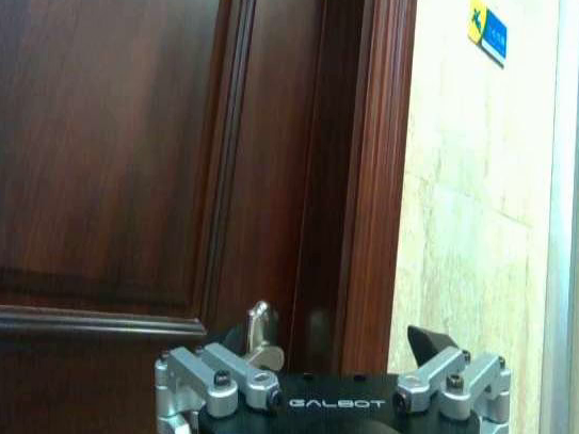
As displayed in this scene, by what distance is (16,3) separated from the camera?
34.4cm

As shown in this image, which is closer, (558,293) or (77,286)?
(77,286)

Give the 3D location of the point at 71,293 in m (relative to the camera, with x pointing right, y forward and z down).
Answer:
(-0.218, 0.361, 0.058)

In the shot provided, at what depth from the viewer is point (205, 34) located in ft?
1.43

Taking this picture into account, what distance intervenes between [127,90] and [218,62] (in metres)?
0.11

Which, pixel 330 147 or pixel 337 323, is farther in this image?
pixel 330 147

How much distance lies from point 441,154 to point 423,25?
0.478ft

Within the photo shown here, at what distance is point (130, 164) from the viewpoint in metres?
0.39

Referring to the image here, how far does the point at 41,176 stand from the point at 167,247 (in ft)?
0.43

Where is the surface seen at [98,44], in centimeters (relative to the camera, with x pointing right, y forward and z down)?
(-20.0, 37.7, -13.7)

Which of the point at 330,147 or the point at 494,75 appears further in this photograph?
the point at 494,75

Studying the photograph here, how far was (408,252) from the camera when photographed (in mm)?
472

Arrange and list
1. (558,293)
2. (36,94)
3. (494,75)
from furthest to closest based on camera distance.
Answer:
(558,293) → (494,75) → (36,94)

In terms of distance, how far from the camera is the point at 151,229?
0.40m

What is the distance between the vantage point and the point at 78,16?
1.207 feet

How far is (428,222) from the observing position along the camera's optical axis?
0.49 metres

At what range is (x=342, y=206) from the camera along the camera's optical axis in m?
0.43

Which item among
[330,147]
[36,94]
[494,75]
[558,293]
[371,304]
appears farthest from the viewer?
[558,293]

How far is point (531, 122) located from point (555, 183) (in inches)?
5.00

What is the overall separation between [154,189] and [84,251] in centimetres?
8.3

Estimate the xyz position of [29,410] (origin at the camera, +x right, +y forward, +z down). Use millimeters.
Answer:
(-245, 340, 137)

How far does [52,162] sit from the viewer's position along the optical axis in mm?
355

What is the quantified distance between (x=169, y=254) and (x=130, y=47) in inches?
6.97
